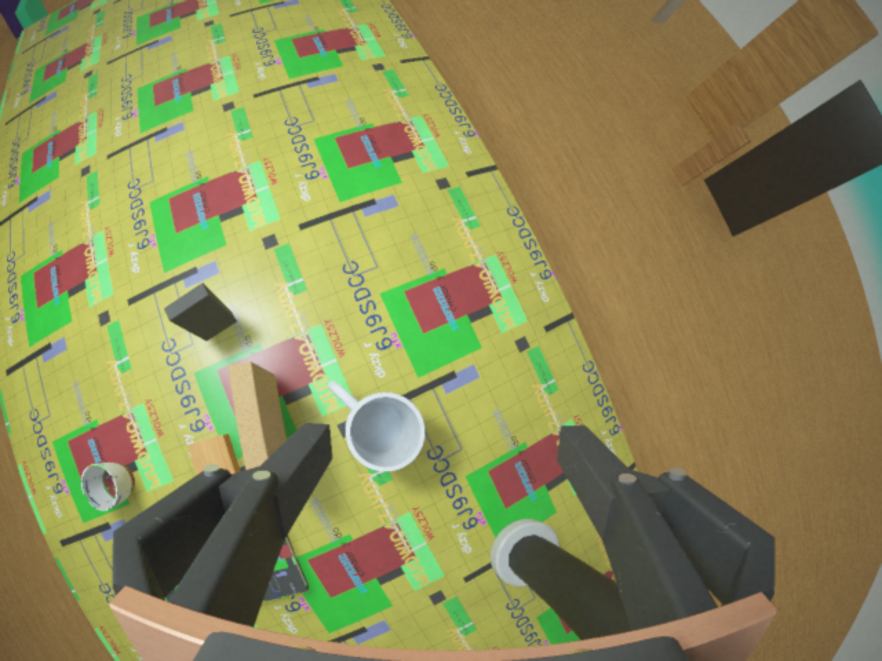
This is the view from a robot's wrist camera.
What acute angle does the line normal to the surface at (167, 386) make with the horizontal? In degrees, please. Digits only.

90

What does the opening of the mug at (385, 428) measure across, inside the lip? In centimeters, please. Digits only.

6.6

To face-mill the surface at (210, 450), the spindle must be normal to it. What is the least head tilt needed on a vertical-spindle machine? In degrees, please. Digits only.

0

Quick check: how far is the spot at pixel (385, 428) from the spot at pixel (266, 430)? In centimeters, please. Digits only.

15.8

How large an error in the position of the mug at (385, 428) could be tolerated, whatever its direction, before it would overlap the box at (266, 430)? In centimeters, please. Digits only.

5.9

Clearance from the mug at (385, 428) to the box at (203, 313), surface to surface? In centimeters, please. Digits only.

13.2

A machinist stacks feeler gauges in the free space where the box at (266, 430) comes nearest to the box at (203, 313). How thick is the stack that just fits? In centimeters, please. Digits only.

6.8

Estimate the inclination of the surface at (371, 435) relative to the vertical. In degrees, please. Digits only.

90

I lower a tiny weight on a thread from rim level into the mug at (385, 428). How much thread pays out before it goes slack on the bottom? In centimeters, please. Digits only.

8.6

